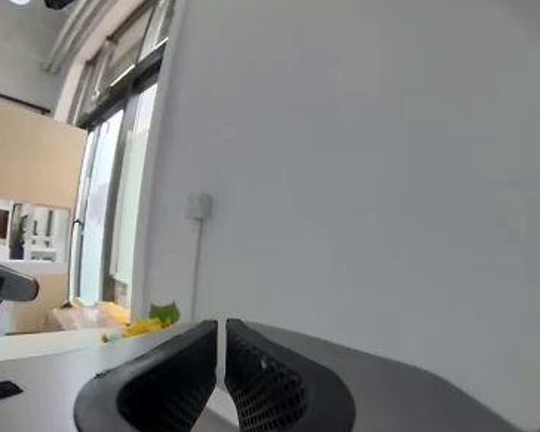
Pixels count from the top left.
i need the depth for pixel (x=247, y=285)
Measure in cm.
Pixel (x=247, y=285) sits about 61.7 cm away.

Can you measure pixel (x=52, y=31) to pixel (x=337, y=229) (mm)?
Close to 5938 mm.

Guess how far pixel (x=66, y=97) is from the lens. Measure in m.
2.593 m, roughly.

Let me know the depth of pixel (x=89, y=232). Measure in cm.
Pixel (x=89, y=232) sits about 179.3 cm away.

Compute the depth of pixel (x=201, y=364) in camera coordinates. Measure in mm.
Close to 76 mm.

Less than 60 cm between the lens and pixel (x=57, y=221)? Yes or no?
No.

